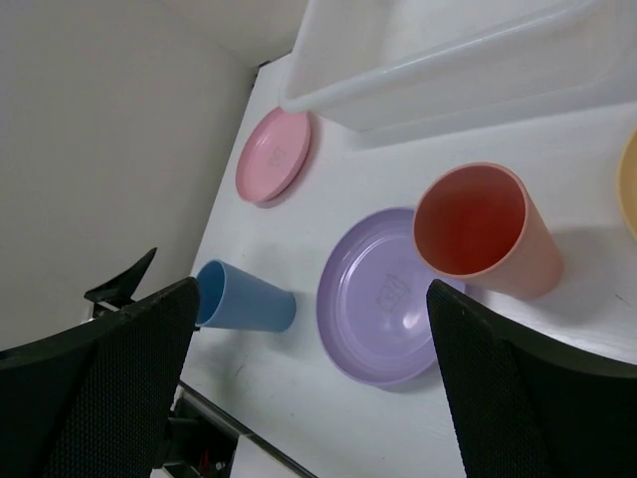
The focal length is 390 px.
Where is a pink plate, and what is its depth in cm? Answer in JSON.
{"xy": [275, 149], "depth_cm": 73.9}
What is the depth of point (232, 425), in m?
0.56
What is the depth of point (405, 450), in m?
0.38
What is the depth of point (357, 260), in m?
0.50
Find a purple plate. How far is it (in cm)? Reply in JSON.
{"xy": [374, 331], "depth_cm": 44.8}
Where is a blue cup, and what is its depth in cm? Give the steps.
Position in the image: (240, 301)
Opposite edges: (243, 328), (247, 274)
Span in pixels = sqrt((247 - 243)^2 + (328 - 274)^2) = 54 px
True span: about 7.0 cm
Depth = focal length * true span / span in pixels = 390 * 7.0 / 54 = 50.6 cm
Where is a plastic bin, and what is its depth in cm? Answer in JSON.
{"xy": [441, 50], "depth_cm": 34.7}
